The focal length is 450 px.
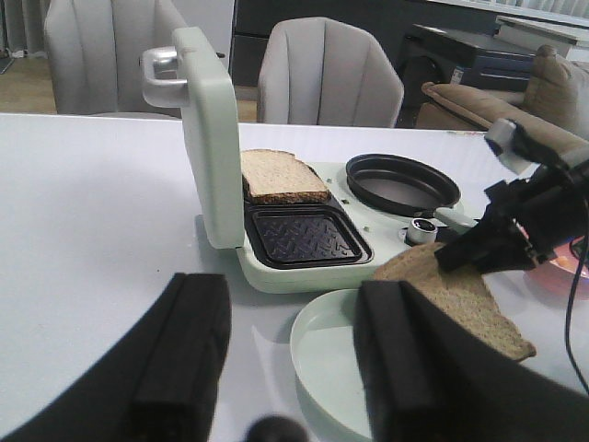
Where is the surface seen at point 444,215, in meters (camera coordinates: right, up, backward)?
(0.176, -0.018, -0.536)

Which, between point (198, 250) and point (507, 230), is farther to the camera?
point (198, 250)

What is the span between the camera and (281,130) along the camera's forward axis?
95.5 centimetres

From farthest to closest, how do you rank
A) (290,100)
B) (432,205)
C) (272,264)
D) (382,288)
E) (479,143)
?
(290,100), (479,143), (432,205), (272,264), (382,288)

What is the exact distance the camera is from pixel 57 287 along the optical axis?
463 mm

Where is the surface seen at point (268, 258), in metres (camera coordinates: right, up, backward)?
(-0.028, -0.059, -0.462)

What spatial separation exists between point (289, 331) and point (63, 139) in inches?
21.07

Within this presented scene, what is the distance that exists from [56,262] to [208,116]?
0.28 m

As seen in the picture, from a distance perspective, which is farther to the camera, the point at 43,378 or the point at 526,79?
the point at 526,79

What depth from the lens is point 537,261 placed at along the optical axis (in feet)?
1.30

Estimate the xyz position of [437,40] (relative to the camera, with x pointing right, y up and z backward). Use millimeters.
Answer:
(701, 790, -2240)

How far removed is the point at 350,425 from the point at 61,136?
25.86 inches

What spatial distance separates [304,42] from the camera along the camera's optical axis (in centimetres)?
141.9

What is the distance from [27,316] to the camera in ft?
1.39

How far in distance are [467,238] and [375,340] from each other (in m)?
0.34

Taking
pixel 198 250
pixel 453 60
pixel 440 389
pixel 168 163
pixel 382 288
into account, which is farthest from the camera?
pixel 453 60

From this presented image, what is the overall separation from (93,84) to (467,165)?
127.5 cm

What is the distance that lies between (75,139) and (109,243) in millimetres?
308

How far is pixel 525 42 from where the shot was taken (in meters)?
2.41

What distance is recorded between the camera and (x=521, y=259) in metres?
0.40

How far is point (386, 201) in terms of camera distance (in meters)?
0.58

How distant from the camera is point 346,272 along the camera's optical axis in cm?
47.4

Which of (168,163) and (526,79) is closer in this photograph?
(168,163)
